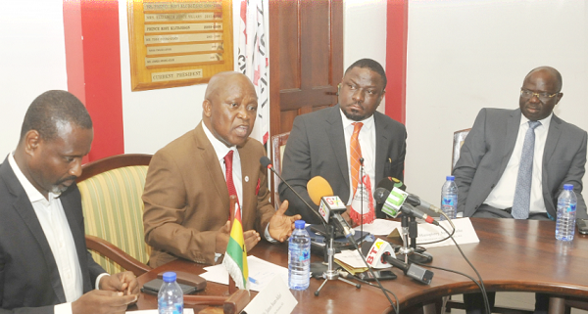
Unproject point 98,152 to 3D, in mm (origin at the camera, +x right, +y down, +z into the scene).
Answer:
(-1196, -30, 3391)

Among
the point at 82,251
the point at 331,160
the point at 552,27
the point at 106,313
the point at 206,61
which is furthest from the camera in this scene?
the point at 552,27

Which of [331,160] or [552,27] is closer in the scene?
[331,160]

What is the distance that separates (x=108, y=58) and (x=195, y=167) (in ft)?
4.41

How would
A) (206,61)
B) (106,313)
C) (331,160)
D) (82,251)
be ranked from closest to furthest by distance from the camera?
1. (106,313)
2. (82,251)
3. (331,160)
4. (206,61)

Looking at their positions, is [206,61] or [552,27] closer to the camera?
[206,61]

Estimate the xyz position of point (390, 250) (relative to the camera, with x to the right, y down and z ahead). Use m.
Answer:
(0.39, 0.38, 2.22)

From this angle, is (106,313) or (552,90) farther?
(552,90)

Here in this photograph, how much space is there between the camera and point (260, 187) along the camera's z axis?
2826 millimetres

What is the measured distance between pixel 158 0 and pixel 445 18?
318 centimetres

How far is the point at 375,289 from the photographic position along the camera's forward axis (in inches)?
79.2

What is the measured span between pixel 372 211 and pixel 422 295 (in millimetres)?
816

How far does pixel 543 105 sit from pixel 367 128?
111cm

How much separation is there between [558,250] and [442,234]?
1.67 ft

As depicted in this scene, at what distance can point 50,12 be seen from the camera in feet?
10.2

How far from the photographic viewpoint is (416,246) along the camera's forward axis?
2.47m

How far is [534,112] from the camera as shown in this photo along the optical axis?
3.51 metres

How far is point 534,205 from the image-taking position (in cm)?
350

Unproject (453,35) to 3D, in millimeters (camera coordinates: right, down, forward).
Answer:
(1626, -1241, 5660)

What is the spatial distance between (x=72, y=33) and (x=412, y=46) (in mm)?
3820

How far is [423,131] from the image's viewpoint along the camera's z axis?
605 cm

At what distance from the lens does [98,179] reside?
2.79 meters

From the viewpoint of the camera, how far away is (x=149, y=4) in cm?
370
